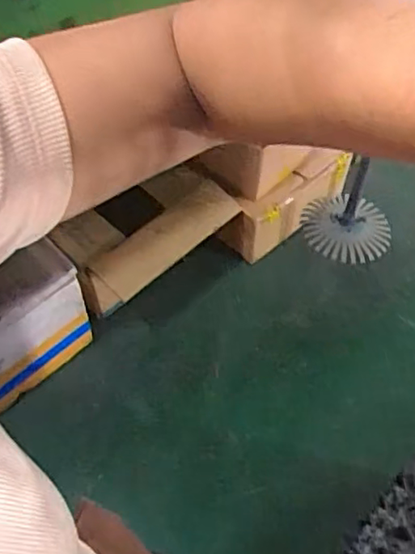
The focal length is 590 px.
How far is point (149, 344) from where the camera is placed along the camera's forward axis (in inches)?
61.93

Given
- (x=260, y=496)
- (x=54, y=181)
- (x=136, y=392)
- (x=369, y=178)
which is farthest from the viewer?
(x=369, y=178)

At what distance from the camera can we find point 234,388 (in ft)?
5.044

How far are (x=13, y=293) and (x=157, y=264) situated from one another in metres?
0.325

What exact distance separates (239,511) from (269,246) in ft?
2.271

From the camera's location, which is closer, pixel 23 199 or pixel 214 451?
pixel 23 199

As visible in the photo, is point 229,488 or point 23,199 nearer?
point 23,199

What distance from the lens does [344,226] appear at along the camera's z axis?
1300mm

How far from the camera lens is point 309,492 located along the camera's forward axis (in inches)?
52.04

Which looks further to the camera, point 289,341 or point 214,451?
point 289,341

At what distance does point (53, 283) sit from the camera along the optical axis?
131.8 cm

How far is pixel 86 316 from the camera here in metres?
1.478

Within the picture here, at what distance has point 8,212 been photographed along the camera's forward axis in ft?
0.822

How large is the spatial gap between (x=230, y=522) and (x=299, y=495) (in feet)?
0.520

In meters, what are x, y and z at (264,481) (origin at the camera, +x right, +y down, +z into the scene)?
(0.128, 0.454, 1.357)

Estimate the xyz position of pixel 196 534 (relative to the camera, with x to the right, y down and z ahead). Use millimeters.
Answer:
(-19, 537, 1296)

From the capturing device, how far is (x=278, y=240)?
5.430 ft

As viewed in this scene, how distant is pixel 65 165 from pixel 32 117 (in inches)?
0.89

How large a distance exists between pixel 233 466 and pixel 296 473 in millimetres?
145

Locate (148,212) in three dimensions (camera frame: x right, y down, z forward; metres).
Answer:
(-0.145, -0.161, 1.475)

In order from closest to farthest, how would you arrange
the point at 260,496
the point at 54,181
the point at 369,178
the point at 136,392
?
1. the point at 54,181
2. the point at 260,496
3. the point at 136,392
4. the point at 369,178

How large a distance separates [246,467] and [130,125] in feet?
4.074

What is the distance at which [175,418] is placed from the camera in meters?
1.467
